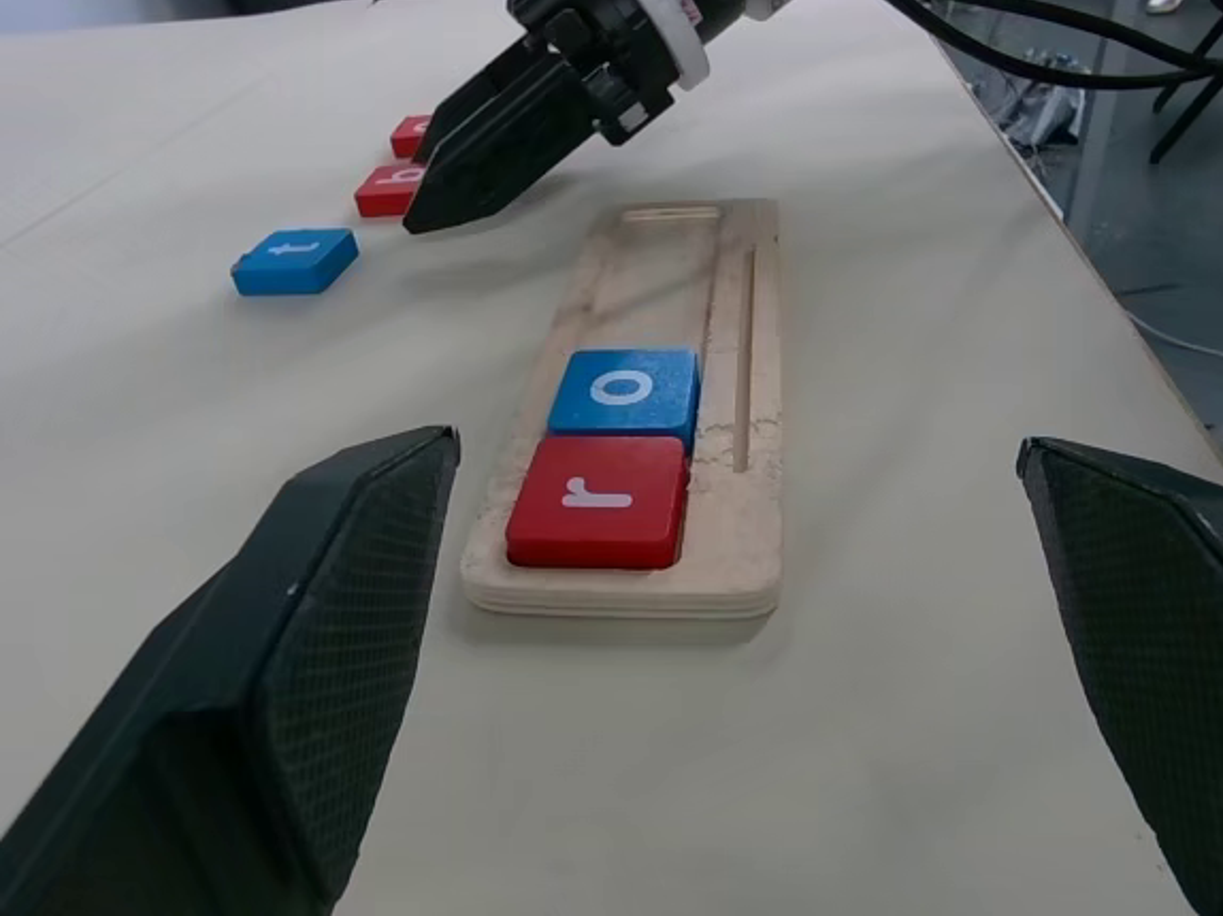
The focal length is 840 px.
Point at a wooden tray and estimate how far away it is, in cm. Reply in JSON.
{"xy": [678, 271], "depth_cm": 24.1}
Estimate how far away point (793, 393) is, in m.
0.197
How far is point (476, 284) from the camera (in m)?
0.254
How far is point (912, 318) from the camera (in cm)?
21.8
